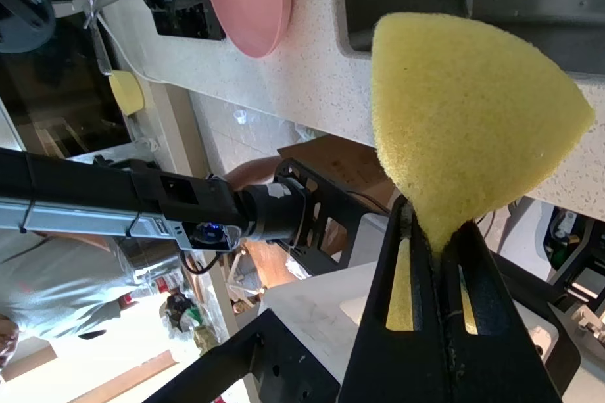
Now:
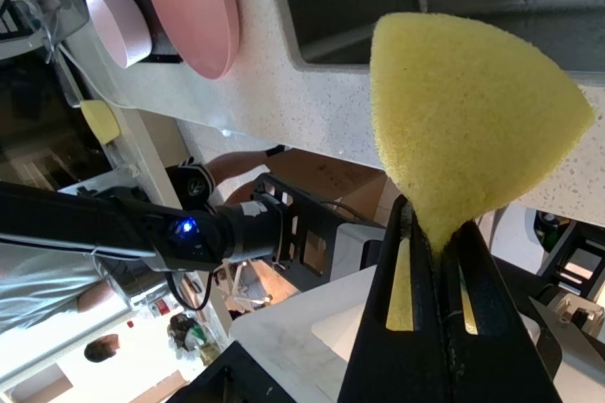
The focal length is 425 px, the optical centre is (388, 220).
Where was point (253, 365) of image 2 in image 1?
[286, 333]
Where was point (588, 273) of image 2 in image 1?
[595, 293]
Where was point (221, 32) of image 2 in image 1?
[271, 12]
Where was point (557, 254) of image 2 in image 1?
[566, 271]
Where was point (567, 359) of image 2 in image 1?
[585, 365]
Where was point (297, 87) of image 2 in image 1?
[342, 73]
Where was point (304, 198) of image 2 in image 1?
[329, 185]
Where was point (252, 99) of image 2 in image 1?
[291, 82]
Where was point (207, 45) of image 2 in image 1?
[254, 24]
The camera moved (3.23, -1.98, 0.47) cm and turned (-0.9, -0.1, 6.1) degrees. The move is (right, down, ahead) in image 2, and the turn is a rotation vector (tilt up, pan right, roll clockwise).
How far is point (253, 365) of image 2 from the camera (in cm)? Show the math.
In image 1: (286, 333)
Lens distortion: small
With the camera's turn undone = (286, 333) rotated by (0.9, 0.1, -6.1) degrees = (299, 336)
Parallax in x = 299 - 253 = 46 px
Pixels from centre = 299 - 388 = -89 px
Depth = (focal length · move right - pixels from centre · move ahead) / parallax = (425 · 3.23 - (-89) · 0.47) / 46 = (1372.75 - (-41.83)) / 46 = 1414.58 / 46 = 30.8 cm
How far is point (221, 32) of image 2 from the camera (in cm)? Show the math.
In image 1: (271, 12)
Lens distortion: small
With the camera's turn undone = (271, 12) rotated by (0.9, 0.1, -6.1) degrees = (249, 18)
Parallax in x = 249 - 221 = 28 px
Pixels from centre = 249 - 388 = -139 px
Depth = (focal length · move right - pixels from centre · move ahead) / parallax = (425 · 3.23 - (-139) · 0.47) / 28 = (1372.75 - (-65.33)) / 28 = 1438.08 / 28 = 51.4 cm
